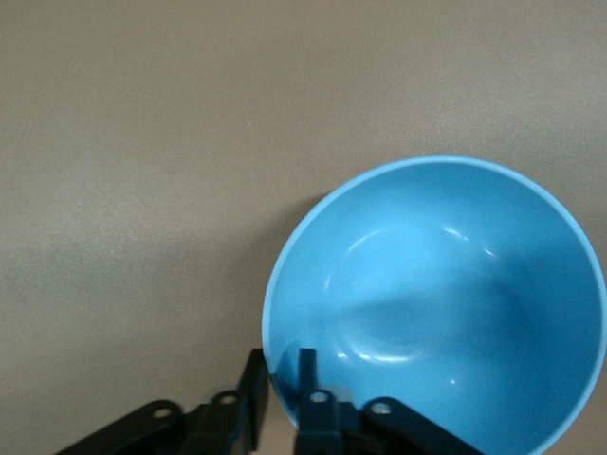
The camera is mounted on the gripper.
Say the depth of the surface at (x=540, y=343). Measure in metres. 0.159 m.
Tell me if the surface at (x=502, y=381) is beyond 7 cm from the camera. Yep.
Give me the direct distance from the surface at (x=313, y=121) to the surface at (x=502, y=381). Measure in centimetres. 15.1 cm.
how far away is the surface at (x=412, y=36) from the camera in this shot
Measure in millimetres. 183 mm.
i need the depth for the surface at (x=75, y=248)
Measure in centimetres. 19.1 cm.
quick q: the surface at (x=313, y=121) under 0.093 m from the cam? Nope.
